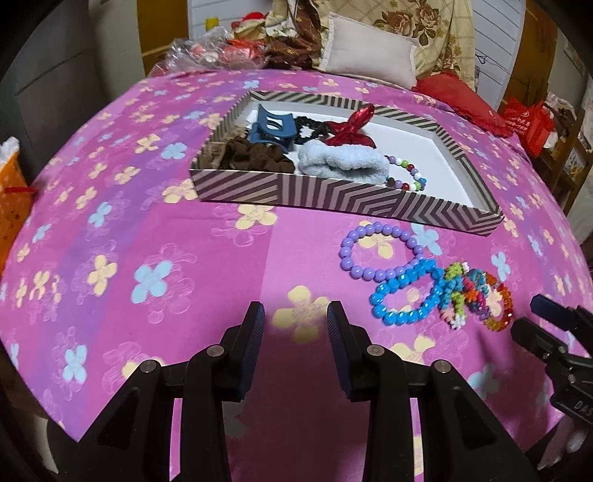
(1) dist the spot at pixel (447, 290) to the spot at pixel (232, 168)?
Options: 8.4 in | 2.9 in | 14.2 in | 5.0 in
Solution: 8.4 in
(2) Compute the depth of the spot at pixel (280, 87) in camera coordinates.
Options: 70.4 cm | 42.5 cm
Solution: 42.5 cm
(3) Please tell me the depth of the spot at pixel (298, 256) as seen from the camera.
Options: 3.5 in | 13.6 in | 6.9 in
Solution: 6.9 in
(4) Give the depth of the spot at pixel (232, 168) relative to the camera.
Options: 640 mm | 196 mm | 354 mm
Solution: 196 mm
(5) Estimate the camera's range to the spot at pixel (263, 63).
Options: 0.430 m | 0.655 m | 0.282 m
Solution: 0.655 m
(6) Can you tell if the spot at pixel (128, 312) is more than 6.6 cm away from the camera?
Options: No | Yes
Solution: Yes
